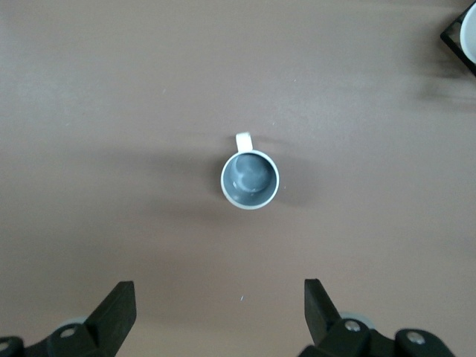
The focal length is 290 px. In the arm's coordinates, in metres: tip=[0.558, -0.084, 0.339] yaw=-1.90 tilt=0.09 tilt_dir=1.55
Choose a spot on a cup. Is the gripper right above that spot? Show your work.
Cup: pixel (250, 175)
Going straight down, the gripper lands at: (249, 185)
Error right in the image ≈ 0.001 m
Error up in the image ≈ 0.018 m
Image right, in the arm's axes = (cos(yaw), sin(yaw)) = (cos(-1.90), sin(-1.90)) = (-0.323, -0.946)
Image up, in the arm's axes = (-sin(yaw), cos(yaw)) = (0.946, -0.323)
Move = error right * image right + error up * image up = 0.001 * (-0.323, -0.946) + 0.018 * (0.946, -0.323) = (0.017, -0.007) m
Target = tip + move = (0.558, -0.084) + (0.017, -0.007) = (0.575, -0.091) m
Length of the move = sqrt(0.017^2 + (-0.007)^2) = 0.018 m
Lined up (within 0.02 m)? 0.018 < 0.02, so yes
